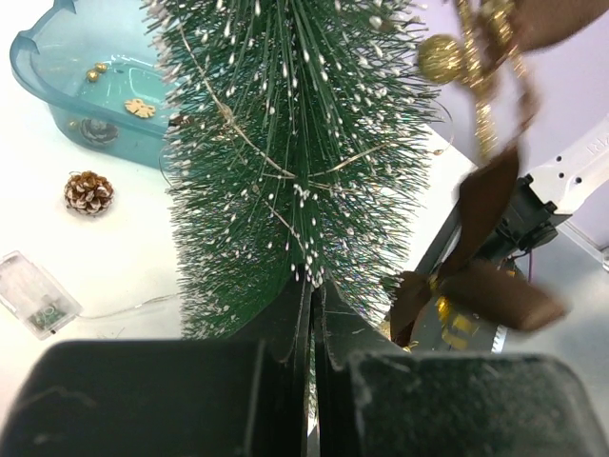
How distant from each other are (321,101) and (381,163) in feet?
0.10

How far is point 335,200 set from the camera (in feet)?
0.45

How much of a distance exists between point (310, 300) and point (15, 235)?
1.177ft

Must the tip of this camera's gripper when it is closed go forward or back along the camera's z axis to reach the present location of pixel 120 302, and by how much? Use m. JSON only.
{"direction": "forward", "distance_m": 0.196}

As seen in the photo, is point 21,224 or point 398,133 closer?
point 398,133

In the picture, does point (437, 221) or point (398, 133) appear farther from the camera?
point (437, 221)

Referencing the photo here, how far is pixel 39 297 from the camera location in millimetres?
318

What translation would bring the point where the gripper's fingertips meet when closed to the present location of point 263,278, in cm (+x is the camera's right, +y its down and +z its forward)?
(-2.0, 0.1, 0.2)

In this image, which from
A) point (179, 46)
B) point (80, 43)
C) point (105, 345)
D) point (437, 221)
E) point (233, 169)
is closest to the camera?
point (105, 345)

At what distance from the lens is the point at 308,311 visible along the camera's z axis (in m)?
0.10

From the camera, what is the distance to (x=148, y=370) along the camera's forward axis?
0.106ft

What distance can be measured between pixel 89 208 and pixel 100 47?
27.3 cm

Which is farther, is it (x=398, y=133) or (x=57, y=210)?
(x=57, y=210)

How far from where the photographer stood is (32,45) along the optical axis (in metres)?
0.38

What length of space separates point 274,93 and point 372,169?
0.141 feet

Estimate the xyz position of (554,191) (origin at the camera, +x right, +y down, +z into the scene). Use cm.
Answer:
(30.7, -4.7, 46.1)

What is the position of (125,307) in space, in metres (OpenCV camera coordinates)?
(-0.172, 0.072, 0.344)

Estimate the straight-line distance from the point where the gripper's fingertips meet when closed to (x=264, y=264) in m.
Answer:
0.02

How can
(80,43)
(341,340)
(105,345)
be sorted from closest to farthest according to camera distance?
(105,345) → (341,340) → (80,43)

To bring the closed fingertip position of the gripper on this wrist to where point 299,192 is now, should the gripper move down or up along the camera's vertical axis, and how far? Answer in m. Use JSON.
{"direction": "up", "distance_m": 0.032}

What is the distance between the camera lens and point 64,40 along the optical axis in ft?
1.41

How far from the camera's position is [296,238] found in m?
0.14

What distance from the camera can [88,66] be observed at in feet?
1.59

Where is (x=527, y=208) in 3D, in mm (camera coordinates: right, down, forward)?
(289, -27, 488)

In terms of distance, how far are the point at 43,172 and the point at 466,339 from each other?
530 mm

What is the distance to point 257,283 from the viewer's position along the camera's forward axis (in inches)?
5.99

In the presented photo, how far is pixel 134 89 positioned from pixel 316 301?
1.684 feet
